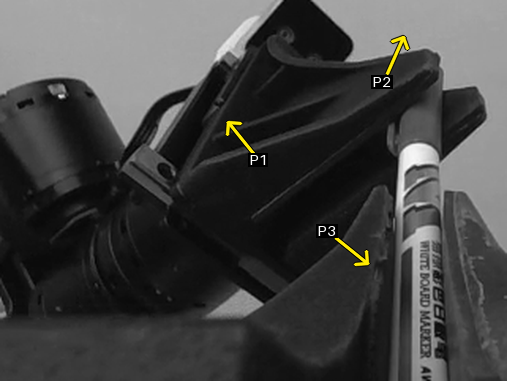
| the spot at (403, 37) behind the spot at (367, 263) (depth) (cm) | 61.7 |
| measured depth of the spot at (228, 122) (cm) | 23.1 |
